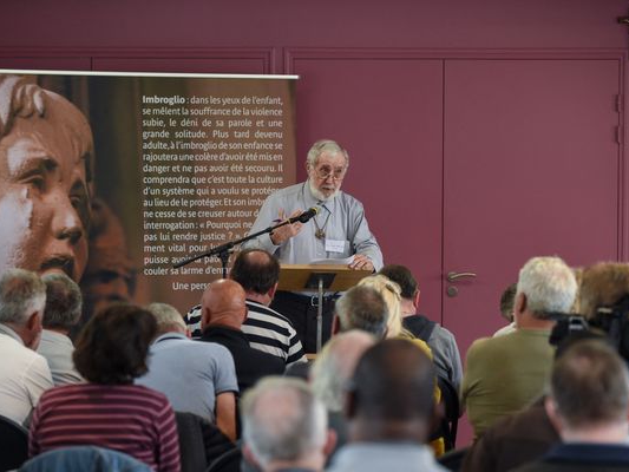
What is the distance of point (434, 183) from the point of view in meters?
11.5

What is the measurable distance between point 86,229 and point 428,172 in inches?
89.4

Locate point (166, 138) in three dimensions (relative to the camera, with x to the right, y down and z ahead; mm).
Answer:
(-915, -604, 10967)

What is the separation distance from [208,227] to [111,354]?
5.92m

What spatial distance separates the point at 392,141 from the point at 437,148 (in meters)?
0.30

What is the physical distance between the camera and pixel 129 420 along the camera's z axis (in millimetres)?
4979

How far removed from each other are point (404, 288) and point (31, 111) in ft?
12.2

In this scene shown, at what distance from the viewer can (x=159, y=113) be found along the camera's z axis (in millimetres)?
10931

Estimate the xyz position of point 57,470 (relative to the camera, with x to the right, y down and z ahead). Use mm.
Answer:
(-637, 580, 4379)

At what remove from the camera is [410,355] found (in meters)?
3.14

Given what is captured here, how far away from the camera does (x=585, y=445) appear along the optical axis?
3565 millimetres

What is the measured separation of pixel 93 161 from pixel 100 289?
0.80 m

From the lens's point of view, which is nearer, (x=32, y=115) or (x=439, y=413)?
(x=439, y=413)

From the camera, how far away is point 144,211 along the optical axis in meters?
10.9

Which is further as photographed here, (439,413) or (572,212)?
(572,212)

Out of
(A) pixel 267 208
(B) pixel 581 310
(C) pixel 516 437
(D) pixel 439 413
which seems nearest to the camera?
(D) pixel 439 413

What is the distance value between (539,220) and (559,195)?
0.68 ft

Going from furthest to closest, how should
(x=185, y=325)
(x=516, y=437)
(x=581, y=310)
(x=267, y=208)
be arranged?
1. (x=267, y=208)
2. (x=185, y=325)
3. (x=581, y=310)
4. (x=516, y=437)

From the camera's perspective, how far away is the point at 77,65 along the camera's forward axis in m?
11.4

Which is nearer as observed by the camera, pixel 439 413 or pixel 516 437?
pixel 439 413

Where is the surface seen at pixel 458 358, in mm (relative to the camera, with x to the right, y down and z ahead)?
(610, 517, 7489)

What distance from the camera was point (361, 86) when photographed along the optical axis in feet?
37.6

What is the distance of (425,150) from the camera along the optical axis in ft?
37.8
